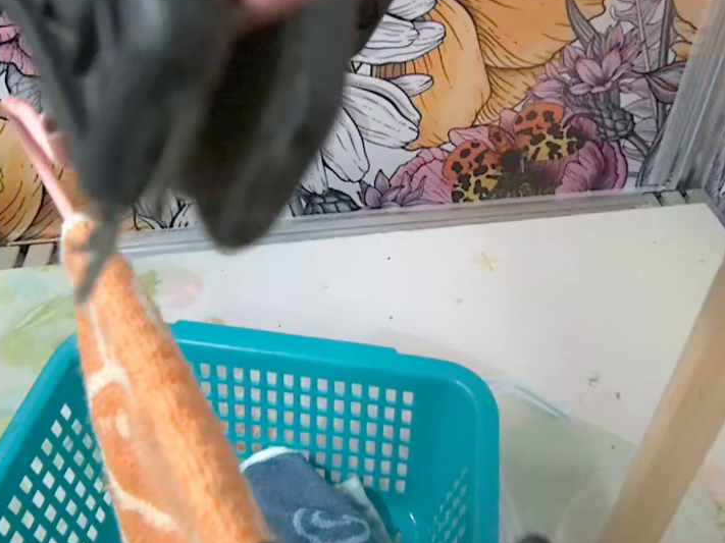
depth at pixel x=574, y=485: 48 cm
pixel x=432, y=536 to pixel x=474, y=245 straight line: 28 cm
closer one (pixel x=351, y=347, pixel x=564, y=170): Pixel x=351, y=347
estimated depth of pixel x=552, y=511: 47 cm
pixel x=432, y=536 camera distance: 43 cm
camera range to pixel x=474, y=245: 64 cm
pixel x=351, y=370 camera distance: 42 cm
